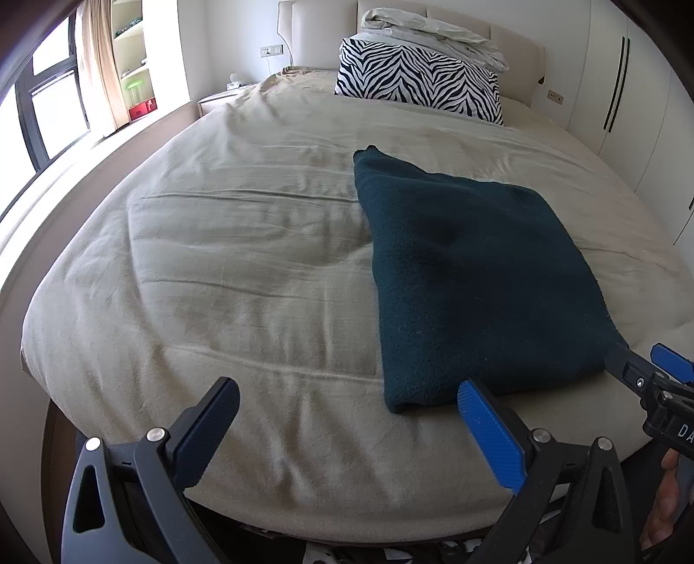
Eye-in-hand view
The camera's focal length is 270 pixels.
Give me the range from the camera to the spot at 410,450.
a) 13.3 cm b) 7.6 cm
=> a) 13.3 cm
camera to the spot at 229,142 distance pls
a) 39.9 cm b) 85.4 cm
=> a) 39.9 cm
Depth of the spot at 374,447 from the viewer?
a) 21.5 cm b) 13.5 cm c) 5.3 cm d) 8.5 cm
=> b) 13.5 cm
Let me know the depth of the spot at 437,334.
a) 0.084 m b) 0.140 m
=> b) 0.140 m
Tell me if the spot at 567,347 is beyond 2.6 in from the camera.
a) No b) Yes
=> b) Yes
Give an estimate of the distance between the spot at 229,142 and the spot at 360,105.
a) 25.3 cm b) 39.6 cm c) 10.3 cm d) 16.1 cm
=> b) 39.6 cm
